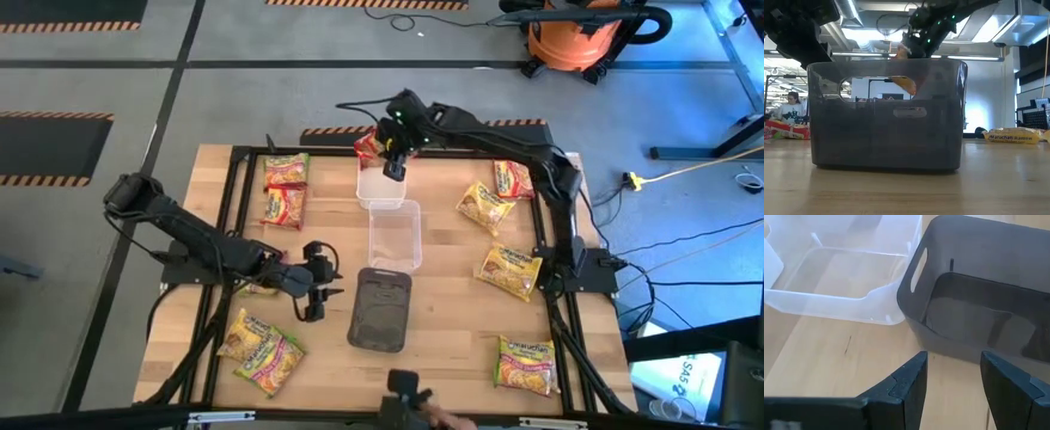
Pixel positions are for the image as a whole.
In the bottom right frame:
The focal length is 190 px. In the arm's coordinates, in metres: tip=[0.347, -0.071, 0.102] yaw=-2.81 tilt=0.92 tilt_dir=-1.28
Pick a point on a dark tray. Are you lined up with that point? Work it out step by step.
Dark tray: at (999, 316)
Spot straight below the gripper: (940, 399)
Offset right in the picture: about 0.078 m
Offset up in the picture: about 0.101 m
Picture right, in the arm's axes = (cos(yaw), sin(yaw)) = (cos(-2.81), sin(-2.81)) = (-0.946, -0.326)
Picture up, in the arm's axes = (-sin(yaw), cos(yaw)) = (0.326, -0.946)
Move = offset right * picture right + offset up * picture up = 0.078 * (-0.946, -0.326) + 0.101 * (0.326, -0.946) = (-0.041, -0.121) m
New position = tip + move = (0.347, -0.071) + (-0.041, -0.121) = (0.306, -0.192) m
Distance to move = sqrt((-0.041)^2 + (-0.121)^2) = 0.128 m
Lined up (within 0.02 m)? 0.128 >= 0.02, so no
